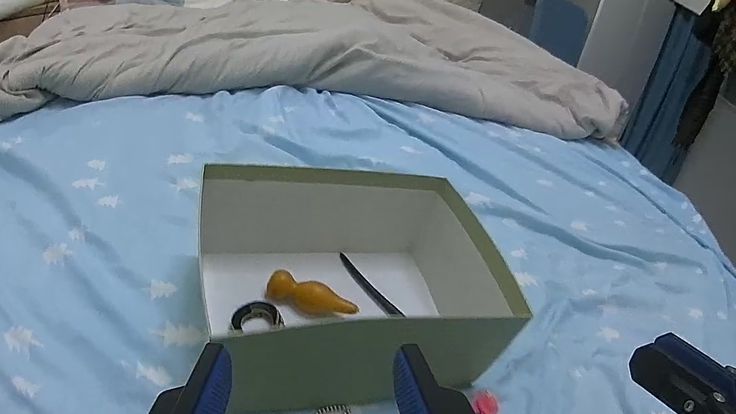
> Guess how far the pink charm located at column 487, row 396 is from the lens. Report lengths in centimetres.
34 centimetres
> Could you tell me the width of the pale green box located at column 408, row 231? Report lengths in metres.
0.28 metres
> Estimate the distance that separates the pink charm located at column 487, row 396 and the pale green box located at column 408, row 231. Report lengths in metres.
0.20 metres
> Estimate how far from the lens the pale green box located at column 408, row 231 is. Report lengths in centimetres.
45 centimetres
